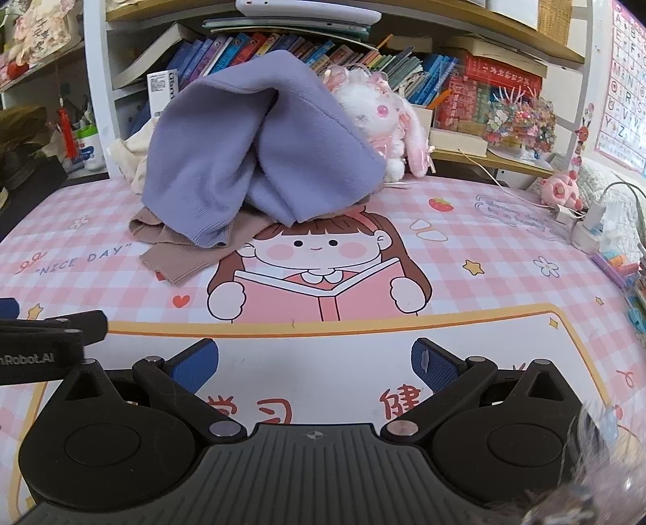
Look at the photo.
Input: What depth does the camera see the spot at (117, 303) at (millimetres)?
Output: 242 millimetres.
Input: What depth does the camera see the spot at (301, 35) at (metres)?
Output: 0.408 metres.
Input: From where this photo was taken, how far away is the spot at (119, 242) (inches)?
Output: 12.4 inches.
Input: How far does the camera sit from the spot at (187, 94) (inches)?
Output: 10.1 inches.
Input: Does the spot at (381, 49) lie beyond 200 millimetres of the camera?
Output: Yep.
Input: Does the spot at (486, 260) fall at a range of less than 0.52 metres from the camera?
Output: Yep.
